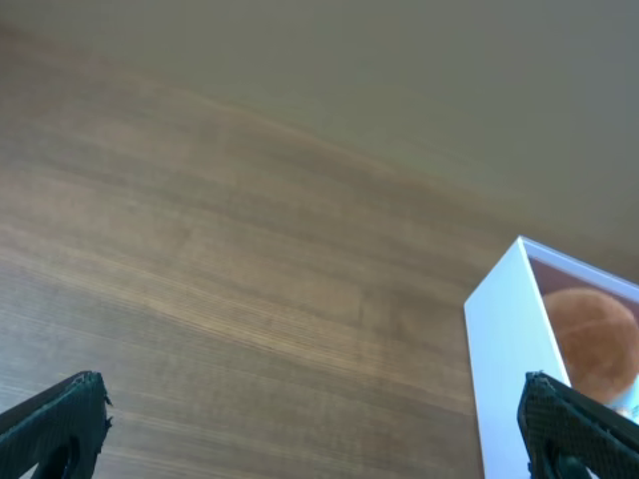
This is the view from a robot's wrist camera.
How far is the brown plush from where the fingertips are? Report lengths in inches. Reply in plain English.
Answer: Around 12.9 inches to the brown plush.
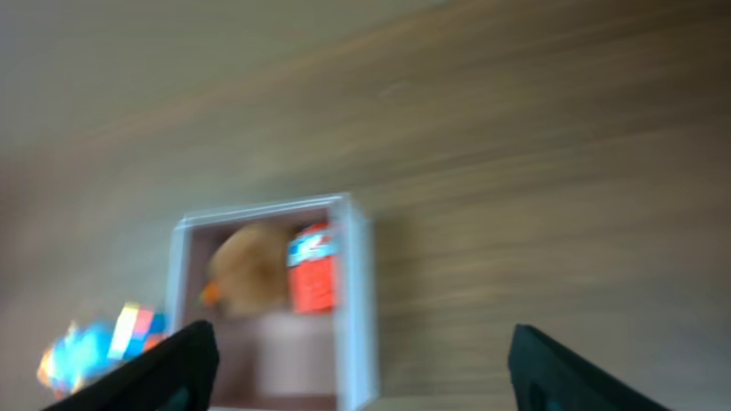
How far is the container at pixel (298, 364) from where the fingertips are? Report lengths in inches. Reply in plain English.
Answer: Around 14.4 inches to the container.
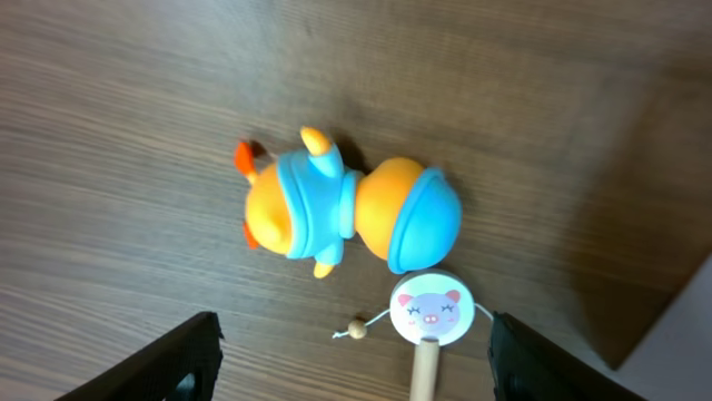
How far is the blue-and-orange toy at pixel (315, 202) from where the fingertips are? Report lengths in inches. Reply in plain English.
Answer: Around 3.2 inches to the blue-and-orange toy.
